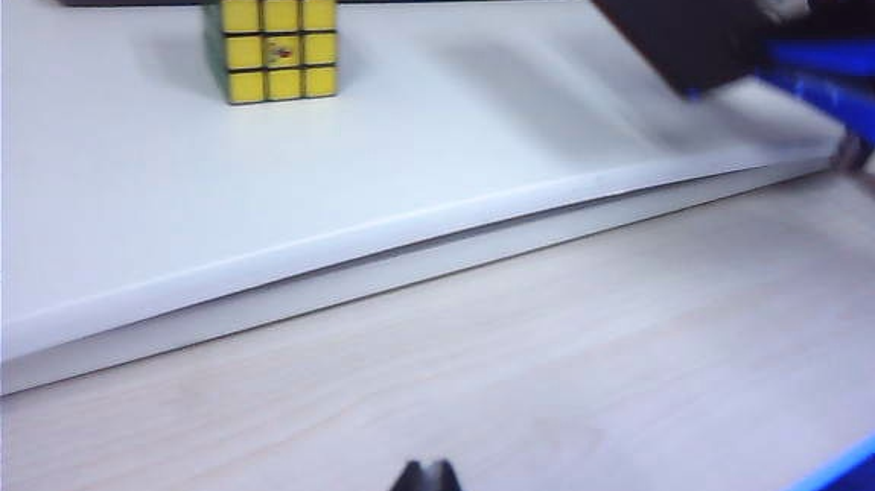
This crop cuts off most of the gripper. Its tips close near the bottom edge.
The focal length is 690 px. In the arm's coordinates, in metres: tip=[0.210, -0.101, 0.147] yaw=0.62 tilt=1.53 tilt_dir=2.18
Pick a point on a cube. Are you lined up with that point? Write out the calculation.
Cube: pixel (271, 11)
Spot straight below the gripper: below the image
Error right in the image ~ -0.102 m
Error up in the image ~ 0.278 m
Image right, in the arm's axes = (cos(yaw), sin(yaw)) = (cos(0.62), sin(0.62)) = (0.814, 0.581)
Image up, in the arm's axes = (-sin(yaw), cos(yaw)) = (-0.581, 0.814)
Move = error right * image right + error up * image up = -0.102 * (0.814, 0.581) + 0.278 * (-0.581, 0.814) = (-0.245, 0.167) m
New position = tip + move = (0.210, -0.101) + (-0.245, 0.167) = (-0.035, 0.066) m
Length of the move = sqrt((-0.245)**2 + 0.167**2) = 0.297 m
Lined up (within 0.02 m)? 0.297 >= 0.02, so no
